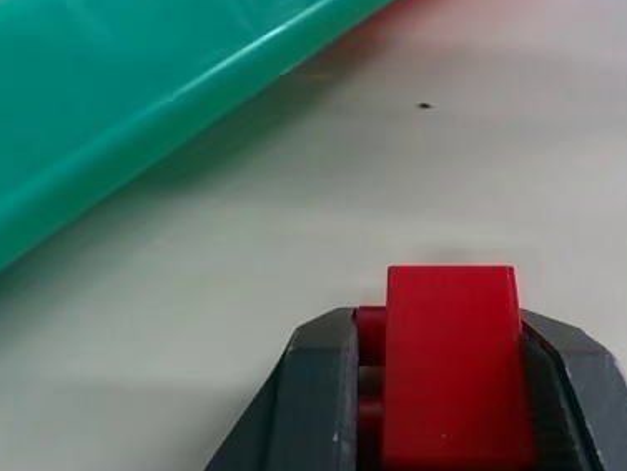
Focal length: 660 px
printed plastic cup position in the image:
No printed plastic cup in this image.
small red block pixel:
(453, 383)
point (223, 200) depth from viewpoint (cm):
13.3
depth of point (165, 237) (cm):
12.6
